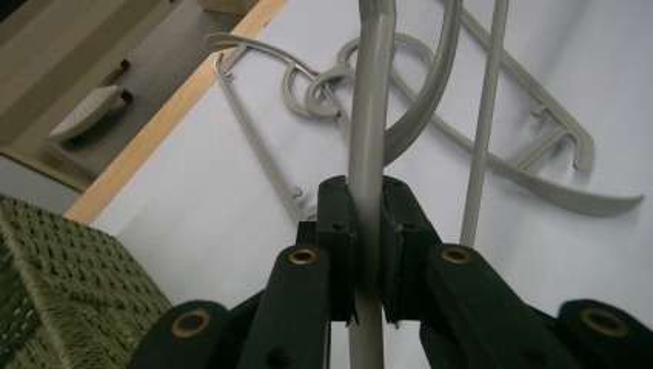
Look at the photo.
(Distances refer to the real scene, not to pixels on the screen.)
Pixel [14, 194] and pixel [224, 231] are 49.9 inches apart.
The difference in camera distance, pixel [245, 74] minus pixel [547, 295], is 8.9 inches.
From where the picture was taken, pixel [555, 126] is about 9.9 inches away.
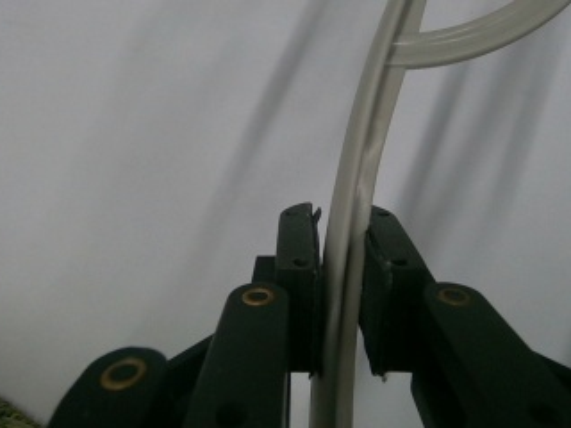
Pixel [368, 296] and pixel [109, 343] are 6.0 inches apart.
From where the picture was taken, pixel [72, 186] is about 8.4 inches away.
